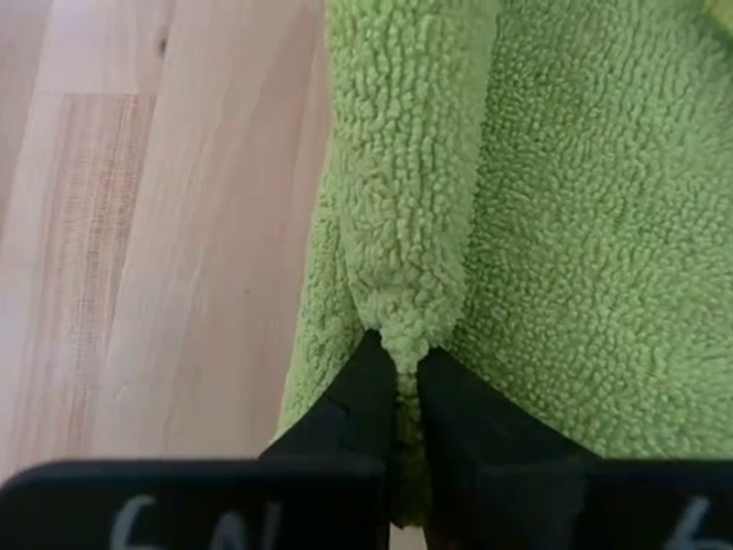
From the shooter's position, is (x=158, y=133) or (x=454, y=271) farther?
(x=158, y=133)

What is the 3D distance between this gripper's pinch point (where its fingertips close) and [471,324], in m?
0.016

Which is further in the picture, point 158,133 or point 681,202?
point 158,133

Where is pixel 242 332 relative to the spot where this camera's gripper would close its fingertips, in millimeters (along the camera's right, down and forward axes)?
(-41, -4, 18)

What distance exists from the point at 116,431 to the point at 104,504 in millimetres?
114

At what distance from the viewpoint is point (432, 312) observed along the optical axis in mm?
97

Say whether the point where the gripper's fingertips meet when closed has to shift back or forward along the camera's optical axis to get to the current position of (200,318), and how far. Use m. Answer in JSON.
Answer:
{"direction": "forward", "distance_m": 0.022}

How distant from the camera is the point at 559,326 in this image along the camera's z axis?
0.347 ft

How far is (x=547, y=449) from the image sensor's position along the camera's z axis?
0.062m

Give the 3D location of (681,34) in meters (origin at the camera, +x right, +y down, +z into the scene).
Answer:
(0.068, -0.052, 0.108)

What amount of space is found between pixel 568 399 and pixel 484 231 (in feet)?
0.130

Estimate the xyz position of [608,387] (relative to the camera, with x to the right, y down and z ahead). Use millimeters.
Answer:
(49, 23, 102)

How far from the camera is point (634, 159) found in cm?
10.8

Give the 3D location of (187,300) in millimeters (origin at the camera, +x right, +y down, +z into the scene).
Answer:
(-48, 7, 132)

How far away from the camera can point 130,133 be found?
0.143m

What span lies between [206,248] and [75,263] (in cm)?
4.3

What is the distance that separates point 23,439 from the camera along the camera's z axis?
141 millimetres

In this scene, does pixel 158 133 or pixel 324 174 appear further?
pixel 158 133

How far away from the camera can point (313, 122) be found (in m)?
0.128

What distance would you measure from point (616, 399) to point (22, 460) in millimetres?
157

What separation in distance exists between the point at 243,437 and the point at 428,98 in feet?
0.298

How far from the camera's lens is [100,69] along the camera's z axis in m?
0.148

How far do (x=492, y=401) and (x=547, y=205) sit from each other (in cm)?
5.3

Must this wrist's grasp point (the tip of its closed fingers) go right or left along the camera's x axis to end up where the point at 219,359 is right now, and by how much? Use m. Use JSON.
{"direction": "left", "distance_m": 0.047}

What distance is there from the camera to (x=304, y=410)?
0.102 metres
